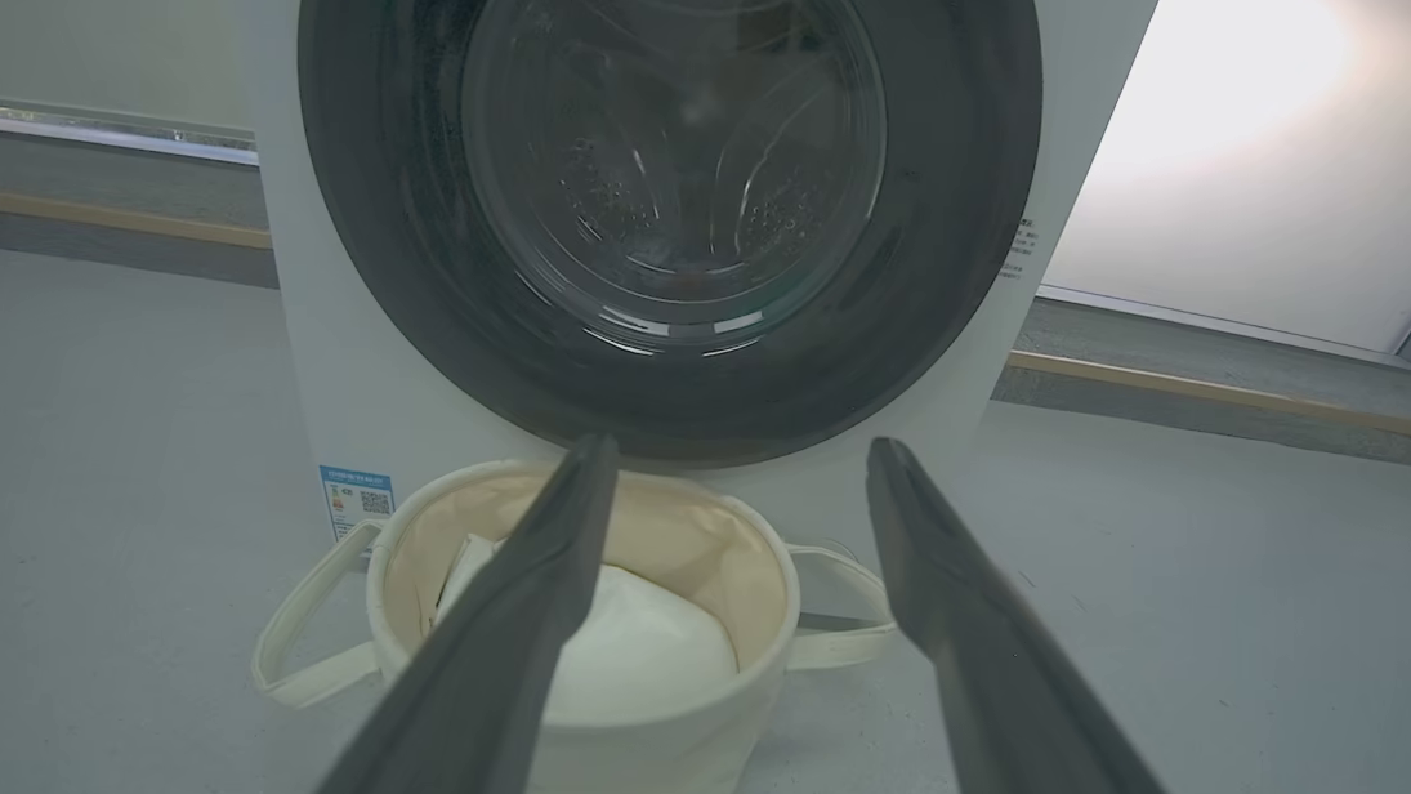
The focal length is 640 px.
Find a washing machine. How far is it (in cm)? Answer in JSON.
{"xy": [678, 165], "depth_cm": 50.5}
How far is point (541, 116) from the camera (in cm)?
47.8
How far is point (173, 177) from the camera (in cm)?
116.1
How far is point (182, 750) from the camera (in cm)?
50.7
